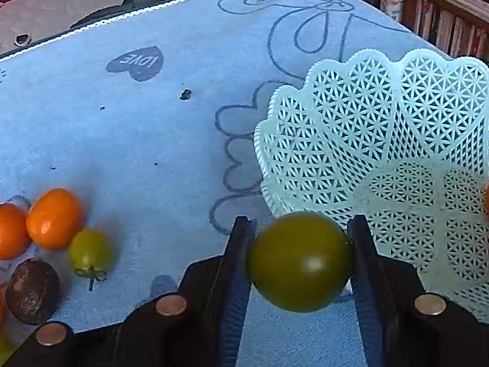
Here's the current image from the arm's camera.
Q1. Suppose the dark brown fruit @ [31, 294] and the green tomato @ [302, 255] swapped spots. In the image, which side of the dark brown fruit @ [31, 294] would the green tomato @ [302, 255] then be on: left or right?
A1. left

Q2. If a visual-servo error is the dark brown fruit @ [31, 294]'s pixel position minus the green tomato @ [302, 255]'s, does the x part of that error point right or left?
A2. left

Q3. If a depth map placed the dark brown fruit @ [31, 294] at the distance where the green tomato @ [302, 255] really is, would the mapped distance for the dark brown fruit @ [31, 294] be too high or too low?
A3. too low

